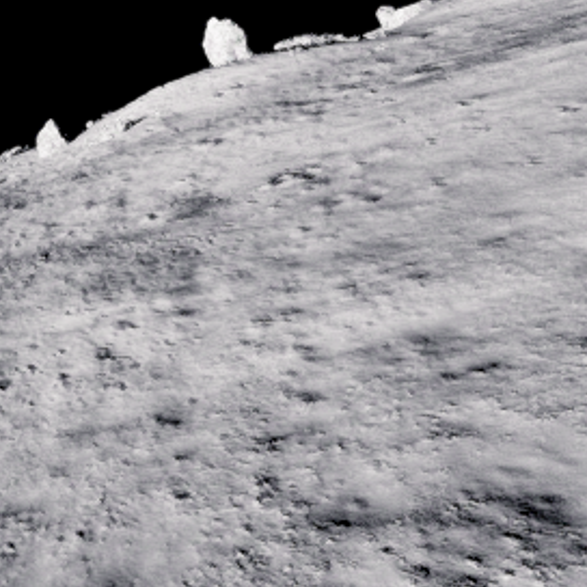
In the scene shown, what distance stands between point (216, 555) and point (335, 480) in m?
1.62

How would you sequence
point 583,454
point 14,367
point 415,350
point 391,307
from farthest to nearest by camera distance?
point 14,367 > point 391,307 > point 415,350 > point 583,454

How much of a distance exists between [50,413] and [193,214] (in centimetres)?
1045

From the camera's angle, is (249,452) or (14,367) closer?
(249,452)

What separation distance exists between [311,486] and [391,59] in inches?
1195

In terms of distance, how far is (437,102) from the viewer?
23.4 meters

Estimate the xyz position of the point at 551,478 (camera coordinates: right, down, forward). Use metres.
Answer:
(2.38, 1.79, 6.97)

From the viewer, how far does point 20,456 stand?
11.2 m

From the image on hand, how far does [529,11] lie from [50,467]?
31580 mm

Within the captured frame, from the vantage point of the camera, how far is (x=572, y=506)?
6.55 meters

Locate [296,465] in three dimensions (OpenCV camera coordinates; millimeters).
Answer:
(-2, 2124, 8453)

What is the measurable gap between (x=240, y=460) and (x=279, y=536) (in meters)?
1.81

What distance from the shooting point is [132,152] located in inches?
1467

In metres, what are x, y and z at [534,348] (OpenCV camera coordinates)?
(2.93, 0.74, 9.35)

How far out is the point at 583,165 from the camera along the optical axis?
47.9 feet

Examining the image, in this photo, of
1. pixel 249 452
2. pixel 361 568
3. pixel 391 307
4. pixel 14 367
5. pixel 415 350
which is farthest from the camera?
pixel 14 367

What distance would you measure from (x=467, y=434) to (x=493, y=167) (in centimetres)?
947

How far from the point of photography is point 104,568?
756 centimetres

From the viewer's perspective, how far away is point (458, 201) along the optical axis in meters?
15.1

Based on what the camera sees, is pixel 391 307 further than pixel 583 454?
Yes

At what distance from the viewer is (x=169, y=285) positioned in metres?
16.6

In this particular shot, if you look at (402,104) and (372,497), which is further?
(402,104)

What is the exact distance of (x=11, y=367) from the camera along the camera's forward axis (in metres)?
15.3
